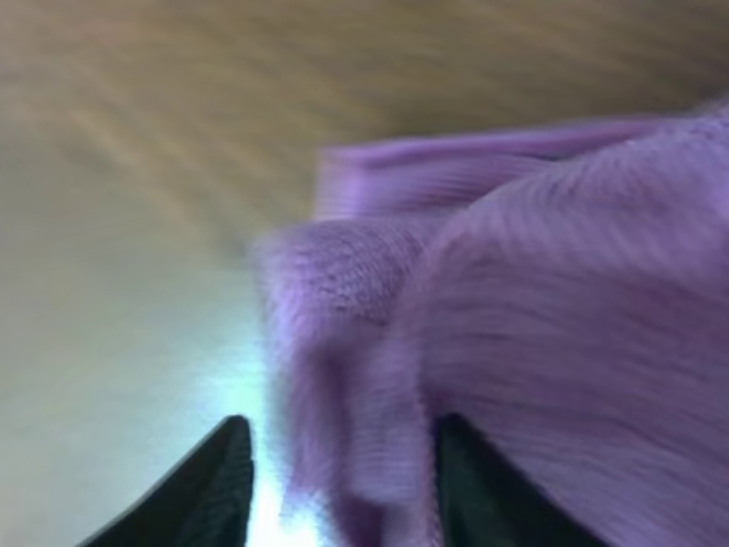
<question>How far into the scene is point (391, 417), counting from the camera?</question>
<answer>14.7 centimetres.</answer>
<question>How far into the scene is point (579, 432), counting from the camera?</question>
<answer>13.5 centimetres.</answer>
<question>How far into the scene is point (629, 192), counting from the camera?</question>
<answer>12.7 centimetres.</answer>
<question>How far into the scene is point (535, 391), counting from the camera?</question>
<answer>13.7 centimetres.</answer>
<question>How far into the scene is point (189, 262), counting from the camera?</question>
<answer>17.7 centimetres.</answer>
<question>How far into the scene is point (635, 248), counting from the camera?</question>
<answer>12.7 centimetres.</answer>
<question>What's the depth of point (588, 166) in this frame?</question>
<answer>13.0 centimetres.</answer>
